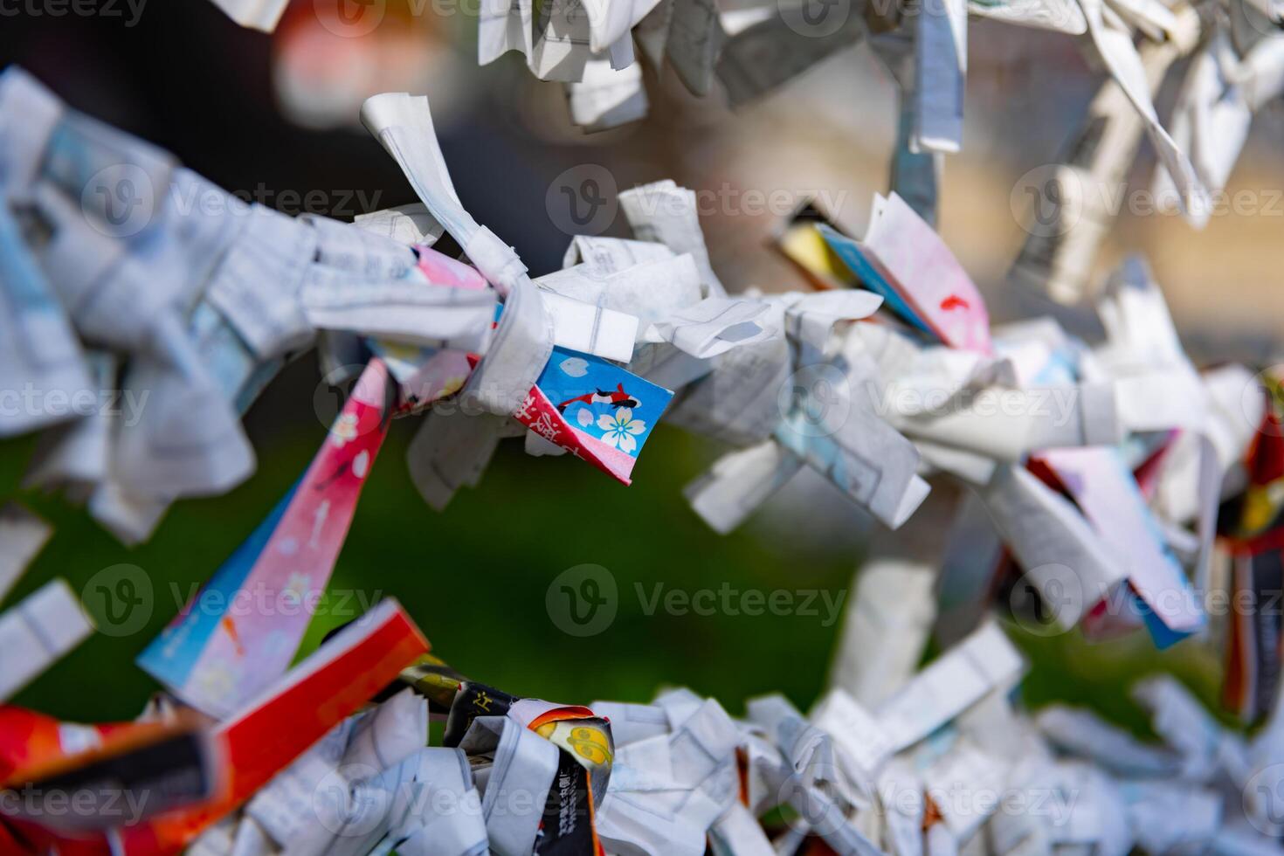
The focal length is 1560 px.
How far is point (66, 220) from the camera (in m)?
0.253
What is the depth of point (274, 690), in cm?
28.2
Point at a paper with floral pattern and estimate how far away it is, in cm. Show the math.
Pixel: (273, 570)
Opposite edges: (189, 703), (387, 369)
Apparent size = √((387 - 189)² + (703 - 369)²) = 388 px
True size ≈ 7.0 cm
Distance = focal length × true size / apparent size = 1560 × 7.0 / 388 = 28.1 cm
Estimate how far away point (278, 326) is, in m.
0.273
